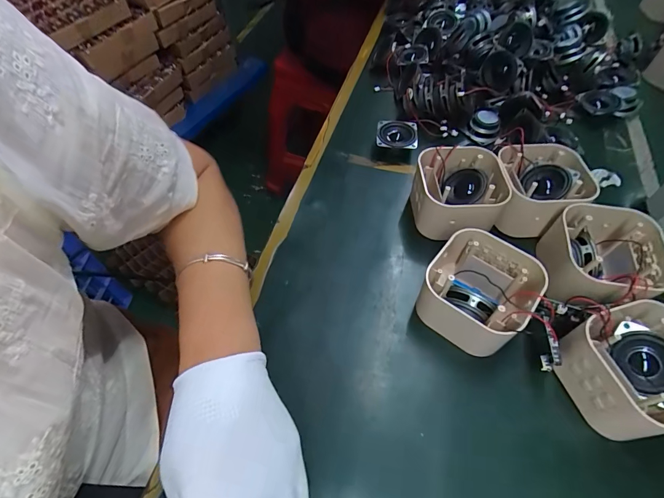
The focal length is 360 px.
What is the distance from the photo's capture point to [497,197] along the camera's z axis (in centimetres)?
37.9

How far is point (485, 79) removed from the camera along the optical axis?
509 millimetres

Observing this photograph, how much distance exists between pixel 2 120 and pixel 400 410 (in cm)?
32.8

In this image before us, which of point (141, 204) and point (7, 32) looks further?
point (141, 204)

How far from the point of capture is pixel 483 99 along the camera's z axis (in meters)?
0.497

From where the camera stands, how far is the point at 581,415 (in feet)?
0.988

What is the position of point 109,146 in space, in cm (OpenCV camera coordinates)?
(-15.1, -6.9, 24.5)

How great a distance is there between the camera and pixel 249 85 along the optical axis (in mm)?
1251

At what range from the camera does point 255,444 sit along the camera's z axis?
0.223 m

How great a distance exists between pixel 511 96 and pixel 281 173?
92.1cm

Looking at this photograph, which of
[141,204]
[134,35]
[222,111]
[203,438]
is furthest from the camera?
[222,111]

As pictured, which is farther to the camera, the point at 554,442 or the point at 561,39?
the point at 561,39

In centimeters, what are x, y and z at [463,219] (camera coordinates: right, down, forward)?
(13.5, -3.1, 37.2)

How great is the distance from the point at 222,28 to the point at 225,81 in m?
0.212

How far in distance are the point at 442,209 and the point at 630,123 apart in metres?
0.383

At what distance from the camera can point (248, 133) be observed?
1.300 meters

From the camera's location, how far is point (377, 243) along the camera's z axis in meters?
0.394

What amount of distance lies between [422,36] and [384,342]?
561mm

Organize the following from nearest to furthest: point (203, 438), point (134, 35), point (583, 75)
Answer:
1. point (203, 438)
2. point (583, 75)
3. point (134, 35)

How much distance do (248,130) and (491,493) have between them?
4.150 feet

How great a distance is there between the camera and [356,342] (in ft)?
1.103

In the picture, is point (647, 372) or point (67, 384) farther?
point (647, 372)

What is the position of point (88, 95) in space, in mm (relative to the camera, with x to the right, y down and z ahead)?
(-158, -100, 235)
